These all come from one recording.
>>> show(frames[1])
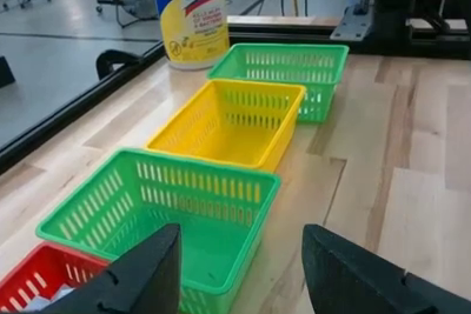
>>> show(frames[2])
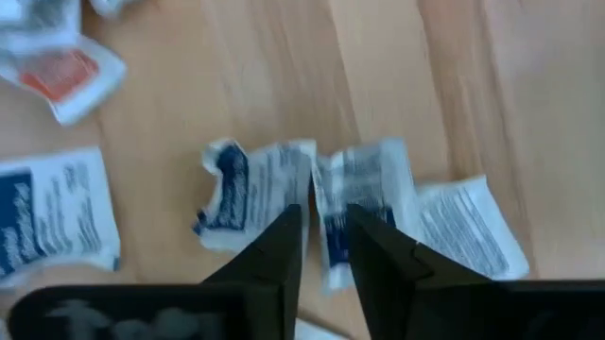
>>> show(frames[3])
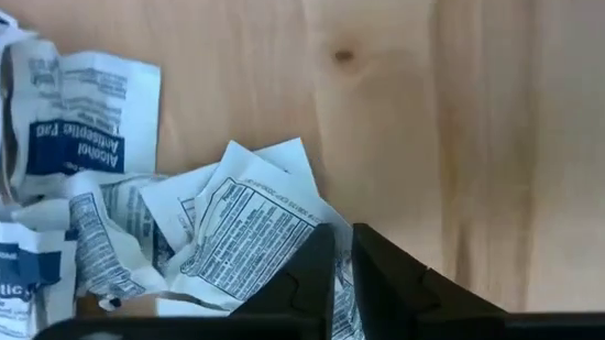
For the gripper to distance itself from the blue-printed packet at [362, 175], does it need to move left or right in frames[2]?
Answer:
left
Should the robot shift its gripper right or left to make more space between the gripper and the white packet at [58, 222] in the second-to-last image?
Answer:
right
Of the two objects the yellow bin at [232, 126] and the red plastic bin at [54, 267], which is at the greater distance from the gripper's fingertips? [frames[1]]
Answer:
yellow bin
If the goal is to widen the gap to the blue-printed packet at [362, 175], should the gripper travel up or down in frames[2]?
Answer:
down
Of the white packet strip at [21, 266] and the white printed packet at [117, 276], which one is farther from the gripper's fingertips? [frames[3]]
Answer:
white packet strip
